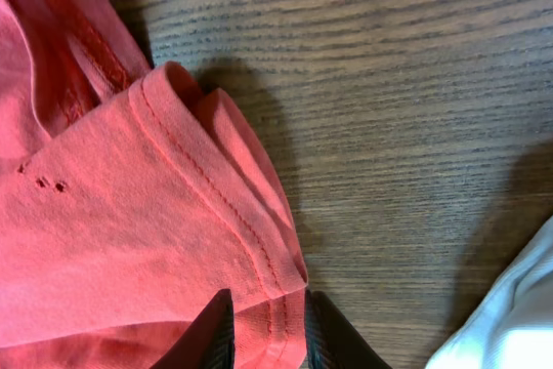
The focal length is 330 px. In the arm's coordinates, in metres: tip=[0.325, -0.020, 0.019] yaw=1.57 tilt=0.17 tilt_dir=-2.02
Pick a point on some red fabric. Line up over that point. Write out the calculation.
Red fabric: pixel (121, 213)
Going straight down, the gripper lands at: (283, 274)
Gap right in the picture ≈ -0.052 m
Gap up in the picture ≈ 0.020 m
Picture right, in the arm's axes = (cos(yaw), sin(yaw)) = (cos(1.57), sin(1.57)) = (0.001, 1.000)
Picture up, in the arm's axes = (-sin(yaw), cos(yaw)) = (-1.000, 0.001)
Move = gap right × picture right + gap up × picture up = -0.052 × (0.001, 1.000) + 0.020 × (-1.000, 0.001) = (-0.020, -0.052) m
New position = tip + move = (0.325, -0.020) + (-0.020, -0.052) = (0.305, -0.072) m
Distance to move = √((-0.020)² + (-0.052)²) = 0.056 m
Already lined up (within 0.02 m)? 0.056 ≥ 0.02, so no
